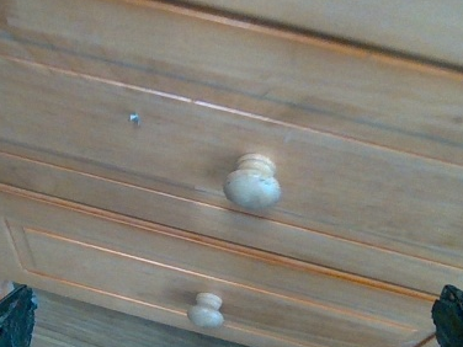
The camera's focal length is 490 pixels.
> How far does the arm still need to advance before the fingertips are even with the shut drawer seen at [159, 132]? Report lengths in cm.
13.0 centimetres
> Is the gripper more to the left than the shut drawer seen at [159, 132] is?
no
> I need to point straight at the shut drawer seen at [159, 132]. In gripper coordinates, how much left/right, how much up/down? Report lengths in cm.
left 2.0 centimetres, then down 2.0 centimetres
